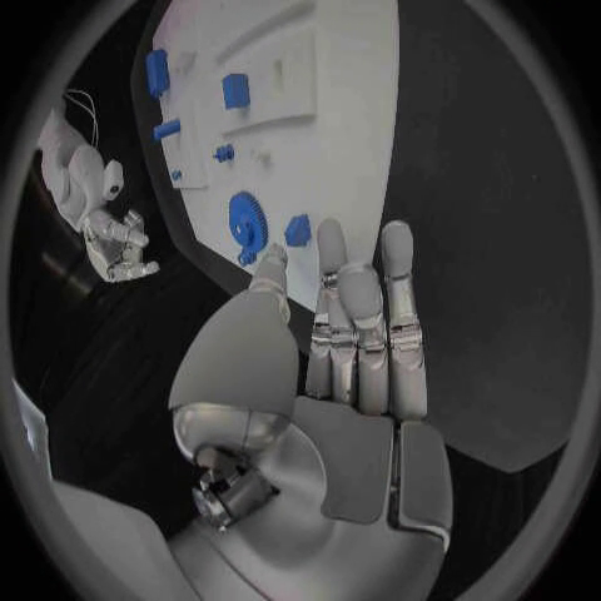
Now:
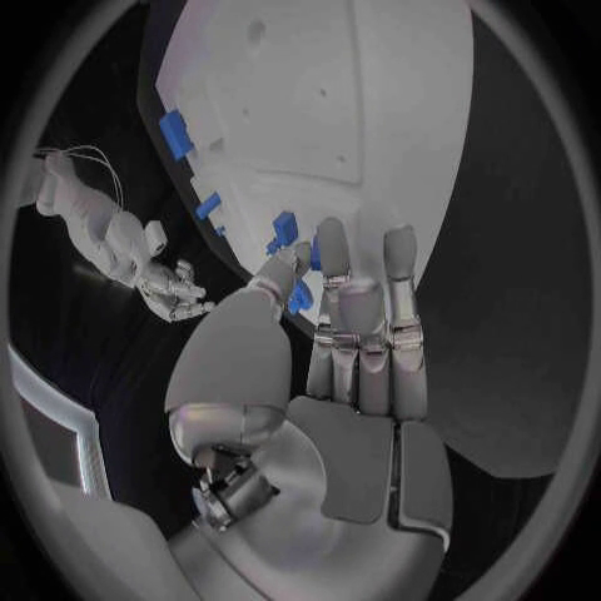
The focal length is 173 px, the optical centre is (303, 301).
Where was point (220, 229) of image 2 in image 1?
[177, 175]
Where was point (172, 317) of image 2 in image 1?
[110, 275]
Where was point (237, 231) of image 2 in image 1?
[193, 168]
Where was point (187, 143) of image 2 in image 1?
[166, 78]
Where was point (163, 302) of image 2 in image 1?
[104, 253]
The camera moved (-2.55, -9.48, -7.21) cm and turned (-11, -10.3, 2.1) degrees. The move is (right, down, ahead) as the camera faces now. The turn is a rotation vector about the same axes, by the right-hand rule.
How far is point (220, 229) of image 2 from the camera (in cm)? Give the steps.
Same point in image 1: (177, 175)
Lens distortion: too large to triangulate
Depth by eye ≈ 27.4 cm
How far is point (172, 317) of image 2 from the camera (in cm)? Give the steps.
Same point in image 1: (110, 275)
Lens distortion: too large to triangulate
Depth by eye ≈ 30.5 cm
